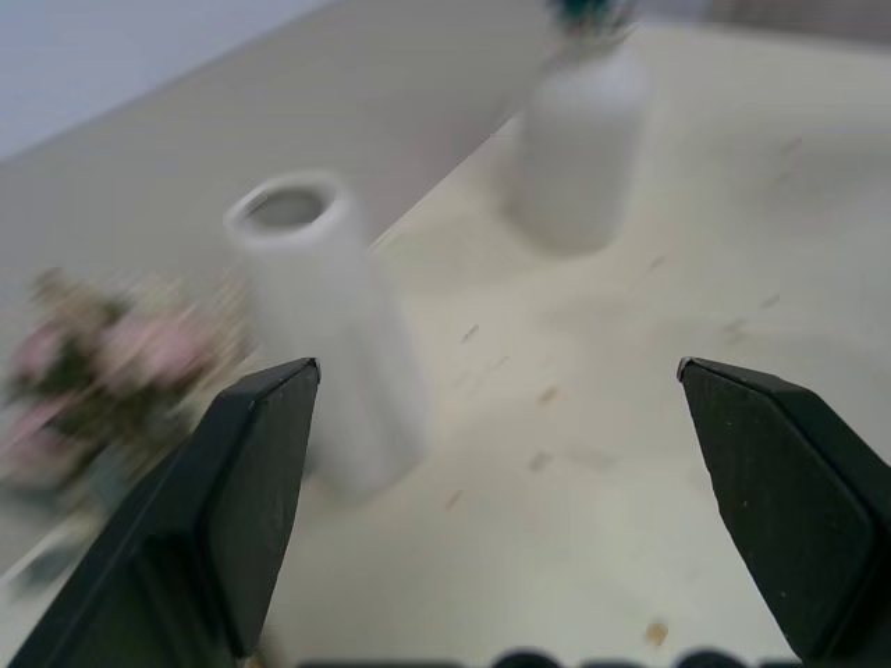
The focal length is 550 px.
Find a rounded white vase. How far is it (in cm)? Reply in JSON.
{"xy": [586, 110], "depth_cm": 31.2}
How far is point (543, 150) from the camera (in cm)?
35.0
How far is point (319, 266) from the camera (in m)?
0.18
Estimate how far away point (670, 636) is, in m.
0.22
